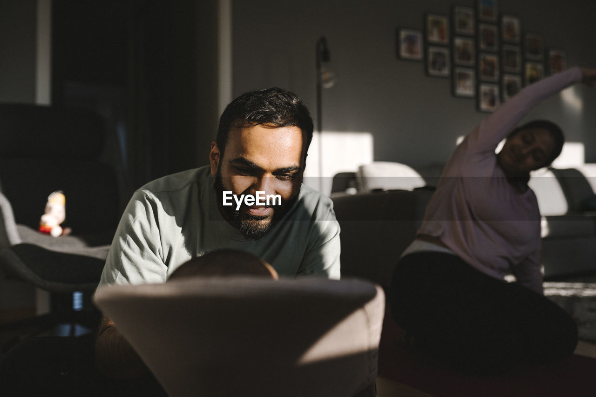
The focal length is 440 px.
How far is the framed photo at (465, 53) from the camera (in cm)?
368.4
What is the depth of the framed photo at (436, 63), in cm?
356.8
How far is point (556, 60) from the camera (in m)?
3.998
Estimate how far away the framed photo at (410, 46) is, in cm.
345.9
